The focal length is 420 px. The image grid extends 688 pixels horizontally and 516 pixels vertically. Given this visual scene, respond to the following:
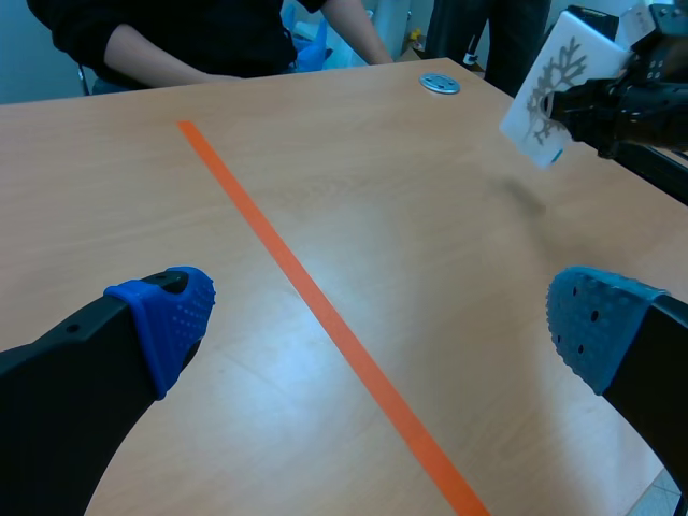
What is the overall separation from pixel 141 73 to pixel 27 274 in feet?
1.696

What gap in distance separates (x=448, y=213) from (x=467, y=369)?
0.206 metres

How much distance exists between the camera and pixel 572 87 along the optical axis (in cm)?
42.2

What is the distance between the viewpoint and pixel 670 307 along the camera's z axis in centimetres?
7.9

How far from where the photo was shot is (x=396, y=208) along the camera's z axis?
48.7 centimetres

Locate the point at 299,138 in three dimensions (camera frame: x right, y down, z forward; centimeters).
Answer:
(-6.3, -16.8, 54.9)

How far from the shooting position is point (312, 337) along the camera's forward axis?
1.160 feet

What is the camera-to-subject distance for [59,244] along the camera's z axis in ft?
1.221

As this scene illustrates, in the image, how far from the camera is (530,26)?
1.400 m

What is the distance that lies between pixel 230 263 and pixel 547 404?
0.301m

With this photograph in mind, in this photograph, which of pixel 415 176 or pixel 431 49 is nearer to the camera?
pixel 415 176

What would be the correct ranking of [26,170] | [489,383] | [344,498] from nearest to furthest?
1. [344,498]
2. [489,383]
3. [26,170]

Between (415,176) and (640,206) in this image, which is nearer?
(415,176)

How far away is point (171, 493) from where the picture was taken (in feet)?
0.853

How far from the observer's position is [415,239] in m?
0.458

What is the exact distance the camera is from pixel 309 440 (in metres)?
0.297

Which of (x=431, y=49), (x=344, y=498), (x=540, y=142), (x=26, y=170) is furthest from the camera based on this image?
(x=431, y=49)

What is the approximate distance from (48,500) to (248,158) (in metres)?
0.472

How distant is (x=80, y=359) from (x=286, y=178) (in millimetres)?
435

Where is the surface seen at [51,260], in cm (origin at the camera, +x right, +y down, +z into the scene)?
(-25.5, -0.5, 35.9)

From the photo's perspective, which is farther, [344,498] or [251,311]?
[251,311]

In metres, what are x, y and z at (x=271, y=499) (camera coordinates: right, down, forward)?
(-0.049, 0.148, 0.267)

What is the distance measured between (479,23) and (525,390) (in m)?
1.533
